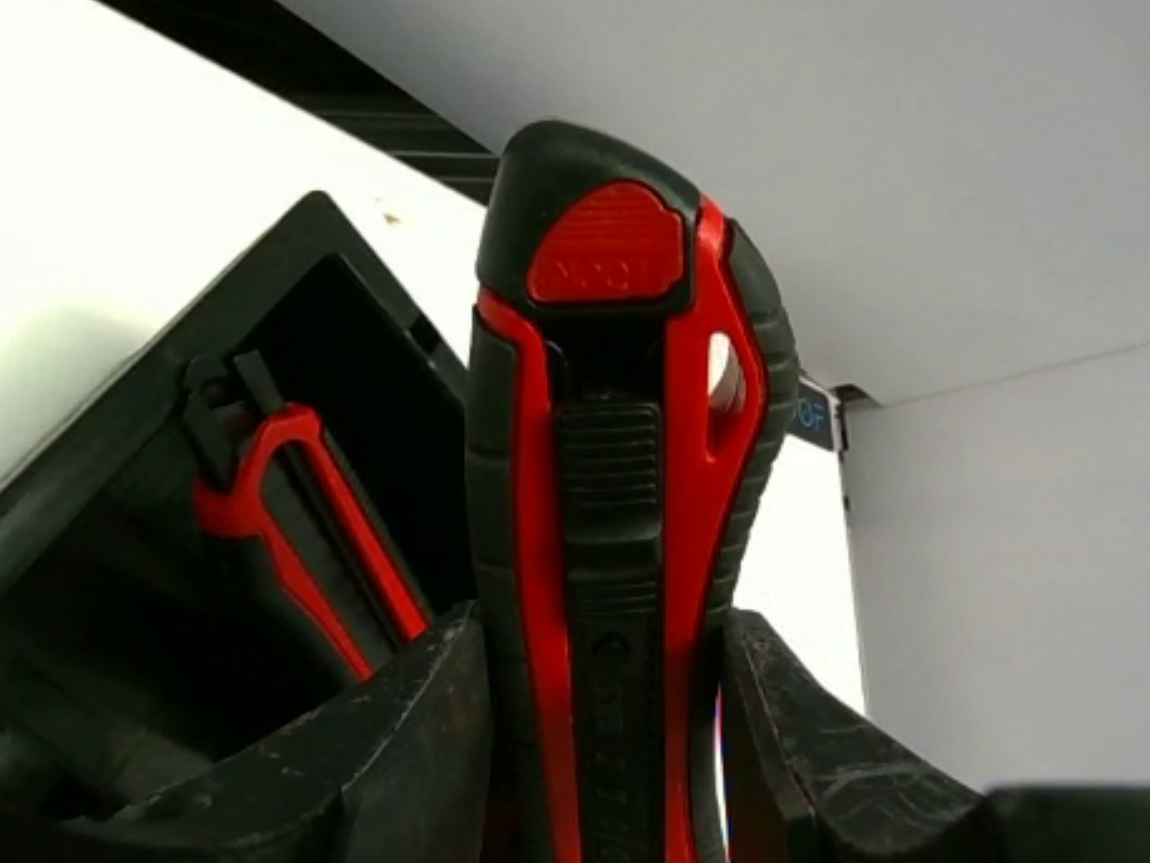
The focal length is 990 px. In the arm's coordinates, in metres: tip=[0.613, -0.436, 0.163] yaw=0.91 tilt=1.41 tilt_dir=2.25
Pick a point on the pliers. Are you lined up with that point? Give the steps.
Pliers: pixel (300, 525)
Spot straight below the gripper: (130, 726)
Gap right in the image ≈ -0.008 m (as if seen from straight overhead; perspective puts the point's pixel right of the landing spot)
Gap up in the image ≈ 0.031 m
Image right, in the arm's axes = (cos(yaw), sin(yaw)) = (cos(0.91), sin(0.91)) = (0.614, 0.790)
Image up, in the arm's axes = (-sin(yaw), cos(yaw)) = (-0.790, 0.614)
Move = gap right × image right + gap up × image up = -0.008 × (0.614, 0.790) + 0.031 × (-0.790, 0.614) = (-0.029, 0.013) m
New position = tip + move = (0.613, -0.436) + (-0.029, 0.013) = (0.584, -0.423) m
Distance to move = √((-0.029)² + 0.013²) = 0.032 m
Lined up (within 0.02 m)? 0.032 ≥ 0.02, so no
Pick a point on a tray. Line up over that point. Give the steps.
Tray: pixel (89, 447)
Spot straight below the gripper: (130, 726)
Gap right in the image ≈ -0.056 m
Gap up in the image ≈ 0.023 m
Image right, in the arm's axes = (cos(yaw), sin(yaw)) = (cos(0.91), sin(0.91)) = (0.614, 0.790)
Image up, in the arm's axes = (-sin(yaw), cos(yaw)) = (-0.790, 0.614)
Move = gap right × image right + gap up × image up = -0.056 × (0.614, 0.790) + 0.023 × (-0.790, 0.614) = (-0.053, -0.030) m
New position = tip + move = (0.613, -0.436) + (-0.053, -0.030) = (0.560, -0.466) m
Distance to move = √((-0.053)² + (-0.030)²) = 0.061 m
Lined up before moving (within 0.02 m)? 0.061 ≥ 0.02, so no
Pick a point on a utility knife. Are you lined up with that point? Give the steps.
Utility knife: pixel (616, 540)
Spot straight below the gripper: (130, 726)
Gap right in the image ≈ -0.020 m (as if seen from straight overhead; perspective puts the point's pixel right of the landing spot)
Gap up in the image ≈ 0.005 m
Image right, in the arm's axes = (cos(yaw), sin(yaw)) = (cos(0.91), sin(0.91)) = (0.614, 0.790)
Image up, in the arm's axes = (-sin(yaw), cos(yaw)) = (-0.790, 0.614)
Move = gap right × image right + gap up × image up = -0.020 × (0.614, 0.790) + 0.005 × (-0.790, 0.614) = (-0.016, -0.013) m
New position = tip + move = (0.613, -0.436) + (-0.016, -0.013) = (0.597, -0.449) m
Distance to move = √((-0.016)² + (-0.013)²) = 0.021 m
Lined up (within 0.02 m)? 0.021 ≥ 0.02, so no
